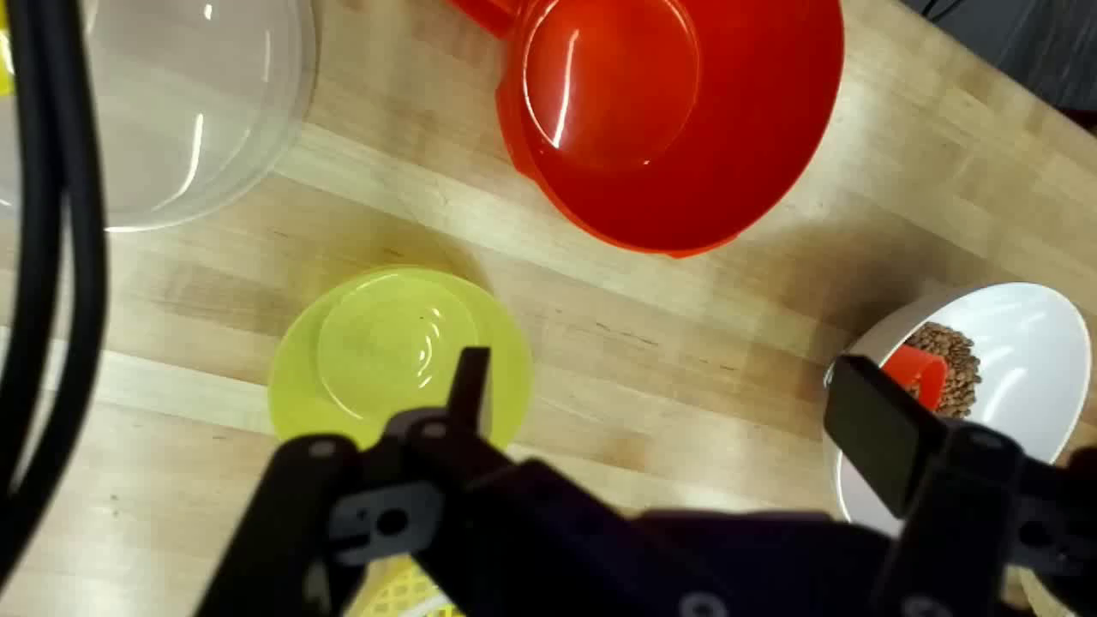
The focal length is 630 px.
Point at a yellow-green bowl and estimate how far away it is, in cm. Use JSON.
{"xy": [386, 334], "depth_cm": 32.2}
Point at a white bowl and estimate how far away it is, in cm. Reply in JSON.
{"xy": [1041, 342], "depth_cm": 39.9}
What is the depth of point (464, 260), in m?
0.321
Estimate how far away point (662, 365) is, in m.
0.378
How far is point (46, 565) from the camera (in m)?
0.316
